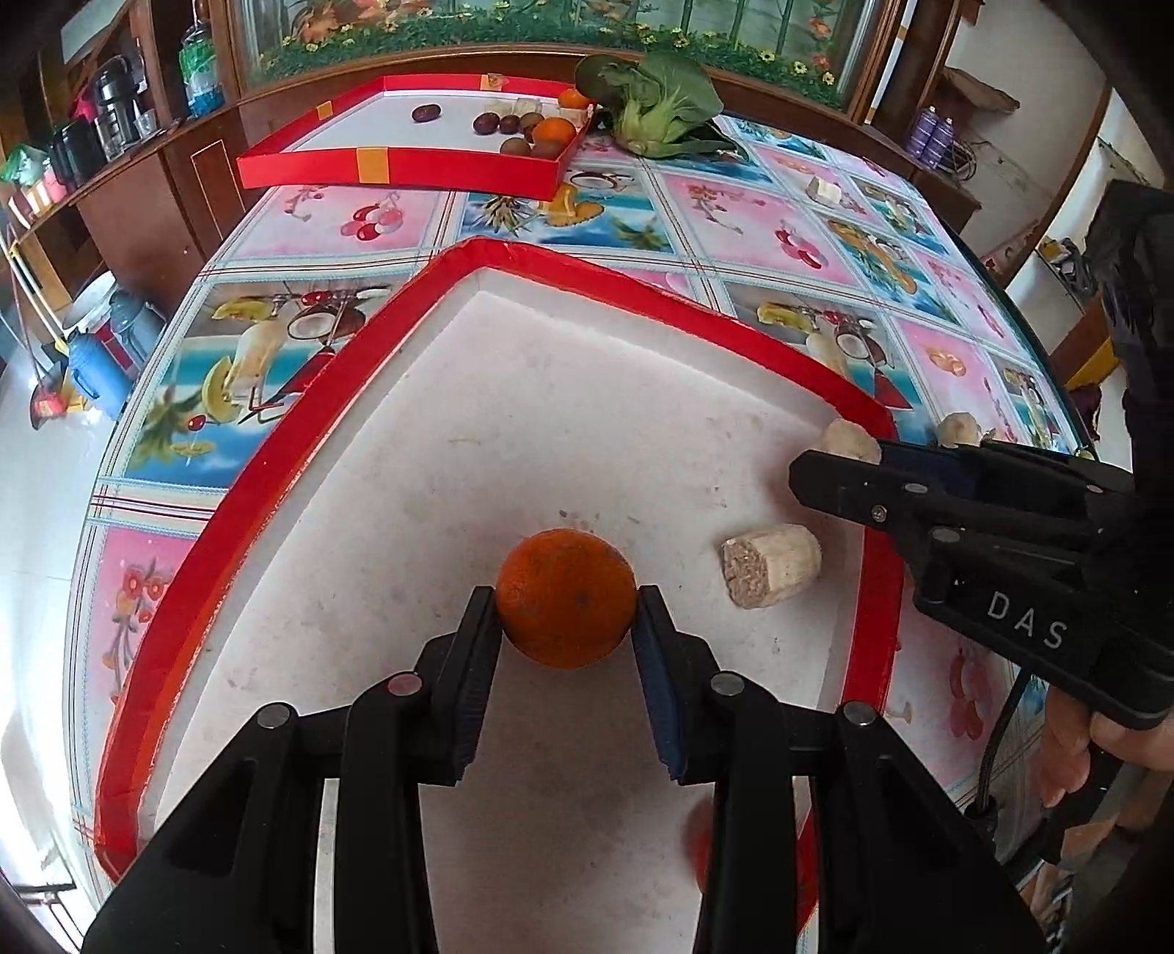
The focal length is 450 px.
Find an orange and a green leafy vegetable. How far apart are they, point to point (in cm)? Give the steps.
Orange: at (564, 584), depth ≈ 10.2 cm
Green leafy vegetable: at (662, 100), depth ≈ 26.2 cm
Gap across the image ≈ 33.9 cm
Depth gap = 26.2 - 10.2 = 16.0 cm
Distance = √(gap across the image² + depth gap²) = √(33.9² + 16.0²) = 37.5 cm
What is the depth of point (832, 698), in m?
0.12
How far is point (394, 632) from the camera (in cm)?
12.4
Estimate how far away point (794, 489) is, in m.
0.14
